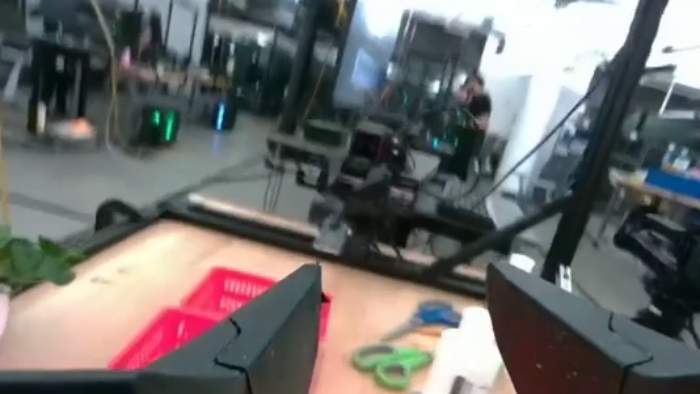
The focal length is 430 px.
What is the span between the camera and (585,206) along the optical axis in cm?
72.7

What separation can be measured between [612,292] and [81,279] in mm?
3976

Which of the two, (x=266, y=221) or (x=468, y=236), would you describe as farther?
(x=468, y=236)

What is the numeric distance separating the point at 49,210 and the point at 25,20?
2.07 metres

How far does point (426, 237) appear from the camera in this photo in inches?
43.81

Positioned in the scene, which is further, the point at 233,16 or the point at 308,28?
the point at 233,16

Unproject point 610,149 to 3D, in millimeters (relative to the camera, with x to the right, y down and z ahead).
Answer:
(443, -80, 706)

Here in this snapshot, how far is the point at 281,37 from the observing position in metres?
4.76

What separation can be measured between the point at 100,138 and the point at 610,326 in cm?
510.2

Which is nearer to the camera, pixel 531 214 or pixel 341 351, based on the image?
pixel 341 351

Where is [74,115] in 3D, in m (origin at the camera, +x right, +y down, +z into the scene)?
(-2.614, -0.769, 4.067)

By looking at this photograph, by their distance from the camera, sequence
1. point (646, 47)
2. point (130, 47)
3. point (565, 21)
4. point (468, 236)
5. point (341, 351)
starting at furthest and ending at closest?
point (130, 47), point (565, 21), point (468, 236), point (646, 47), point (341, 351)

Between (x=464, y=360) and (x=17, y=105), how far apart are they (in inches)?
185.82

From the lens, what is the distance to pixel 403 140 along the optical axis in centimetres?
67.2

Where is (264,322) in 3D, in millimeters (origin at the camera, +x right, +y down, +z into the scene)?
(-15, 22, 73)

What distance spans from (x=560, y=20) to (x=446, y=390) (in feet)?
14.41

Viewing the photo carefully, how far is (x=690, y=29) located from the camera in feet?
11.65

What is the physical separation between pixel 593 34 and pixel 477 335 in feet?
14.58

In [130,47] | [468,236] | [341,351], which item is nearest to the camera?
[341,351]

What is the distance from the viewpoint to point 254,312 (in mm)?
77

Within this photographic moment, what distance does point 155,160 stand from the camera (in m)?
4.42

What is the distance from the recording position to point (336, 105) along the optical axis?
3.870ft

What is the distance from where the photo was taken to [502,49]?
401.9cm
